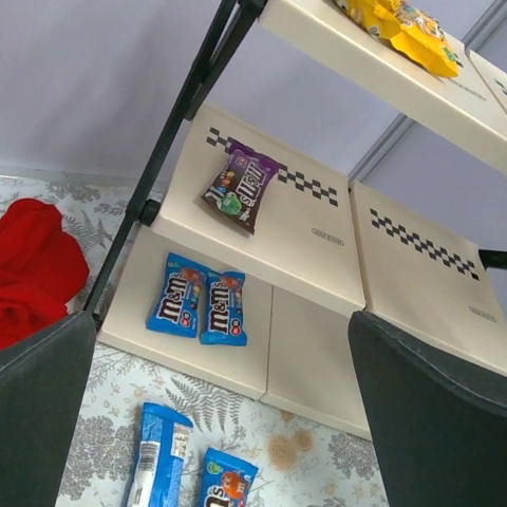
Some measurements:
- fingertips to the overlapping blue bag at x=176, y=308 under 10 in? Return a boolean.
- False
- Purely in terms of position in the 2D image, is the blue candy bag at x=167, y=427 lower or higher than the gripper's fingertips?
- Lower
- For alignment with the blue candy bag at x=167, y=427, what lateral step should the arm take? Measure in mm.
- 69 mm left
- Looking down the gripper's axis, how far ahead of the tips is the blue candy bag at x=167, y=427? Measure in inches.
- Approx. 4.0 in
